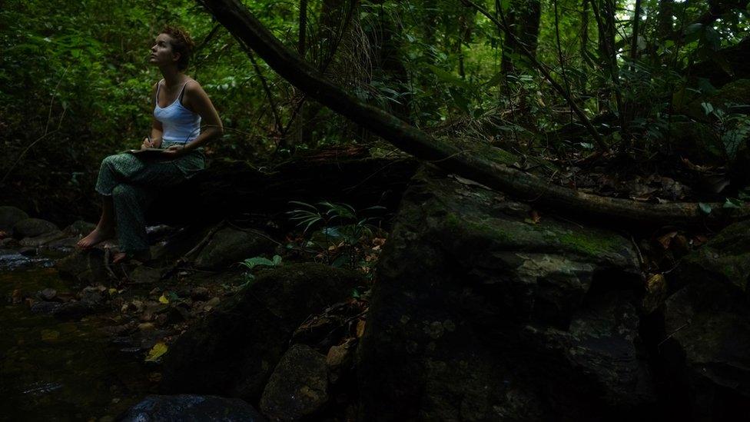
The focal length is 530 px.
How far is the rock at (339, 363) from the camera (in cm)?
259.4
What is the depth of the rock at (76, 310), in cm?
392.2
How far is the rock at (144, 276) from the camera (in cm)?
471.1
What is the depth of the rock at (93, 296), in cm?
432.0
